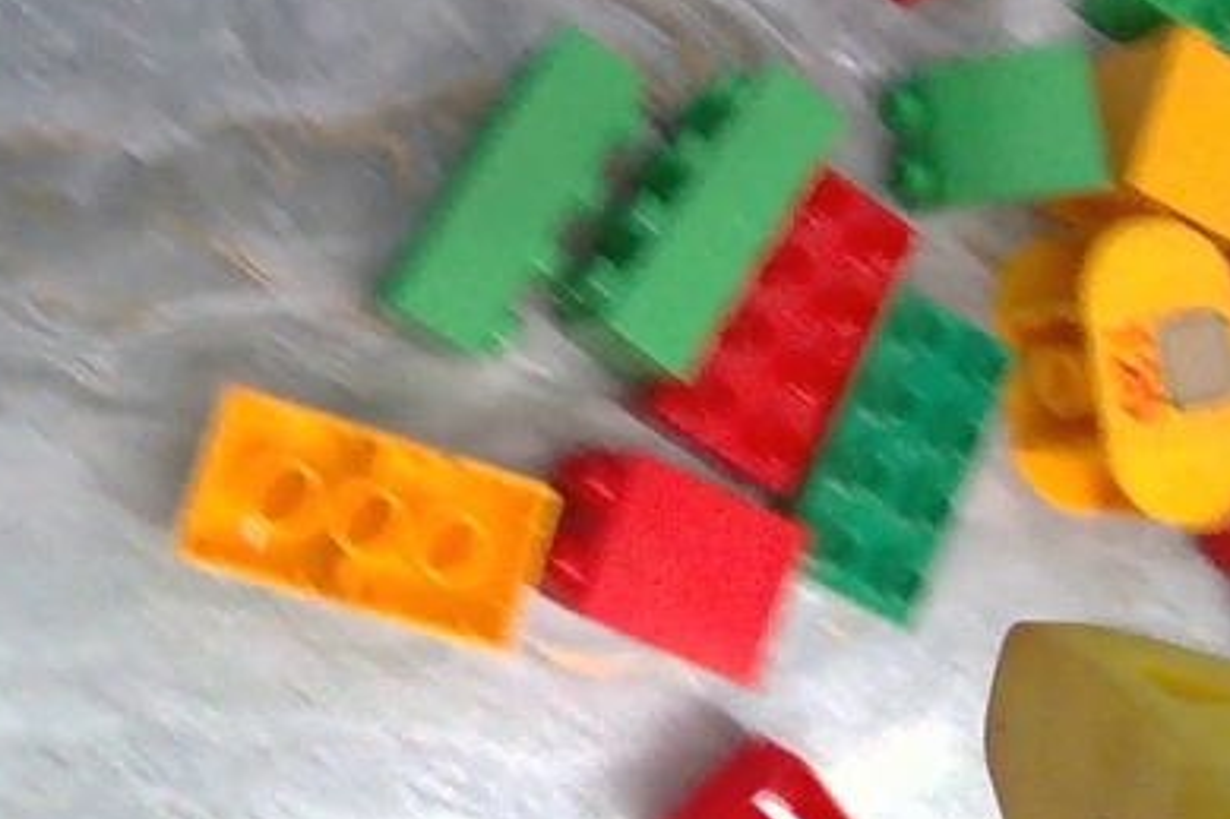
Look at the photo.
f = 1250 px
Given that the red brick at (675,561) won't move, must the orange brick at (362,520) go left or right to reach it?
right
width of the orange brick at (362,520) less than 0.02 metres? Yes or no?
no
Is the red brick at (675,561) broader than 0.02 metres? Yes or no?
yes
